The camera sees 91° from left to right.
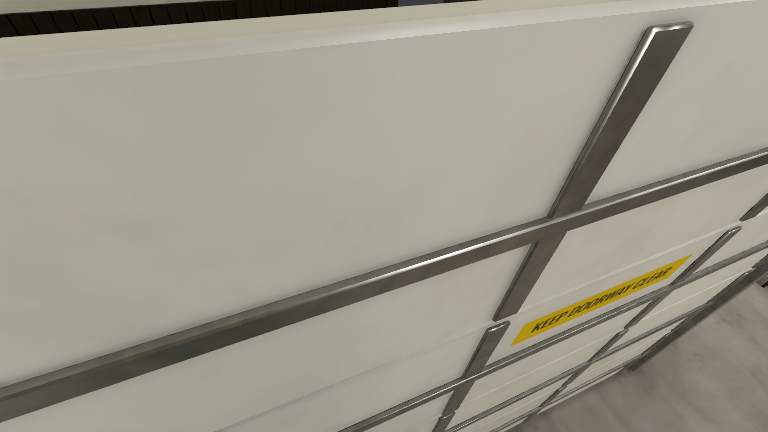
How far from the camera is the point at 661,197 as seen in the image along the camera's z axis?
63.4 centimetres

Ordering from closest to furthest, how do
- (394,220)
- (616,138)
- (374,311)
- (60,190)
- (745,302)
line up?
1. (60,190)
2. (394,220)
3. (616,138)
4. (374,311)
5. (745,302)

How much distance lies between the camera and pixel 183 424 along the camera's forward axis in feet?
1.77

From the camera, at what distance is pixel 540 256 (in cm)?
61.3

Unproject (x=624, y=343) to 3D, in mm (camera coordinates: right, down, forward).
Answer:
(1102, 584, 1723)

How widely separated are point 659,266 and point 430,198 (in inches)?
36.78

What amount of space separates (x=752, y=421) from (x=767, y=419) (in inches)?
4.38

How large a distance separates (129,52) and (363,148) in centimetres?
17.1

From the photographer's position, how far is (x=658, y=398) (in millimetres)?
2470

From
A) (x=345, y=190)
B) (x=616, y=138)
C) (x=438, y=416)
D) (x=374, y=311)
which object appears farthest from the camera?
(x=438, y=416)

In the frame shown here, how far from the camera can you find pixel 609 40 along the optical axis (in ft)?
1.15

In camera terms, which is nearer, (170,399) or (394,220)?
(394,220)

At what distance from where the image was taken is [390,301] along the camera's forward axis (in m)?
0.53

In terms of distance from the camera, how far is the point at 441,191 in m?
0.41

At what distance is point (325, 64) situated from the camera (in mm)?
258

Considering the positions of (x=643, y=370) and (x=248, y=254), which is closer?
(x=248, y=254)

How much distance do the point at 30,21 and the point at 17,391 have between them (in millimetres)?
4311

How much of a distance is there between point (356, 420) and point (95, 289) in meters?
0.72

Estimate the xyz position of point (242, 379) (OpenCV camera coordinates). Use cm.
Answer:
(-19.5, 22.5, 51.7)

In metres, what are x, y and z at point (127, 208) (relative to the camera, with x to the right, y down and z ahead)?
(-0.186, -0.005, 0.273)

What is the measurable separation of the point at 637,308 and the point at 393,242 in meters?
1.25

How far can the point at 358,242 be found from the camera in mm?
410
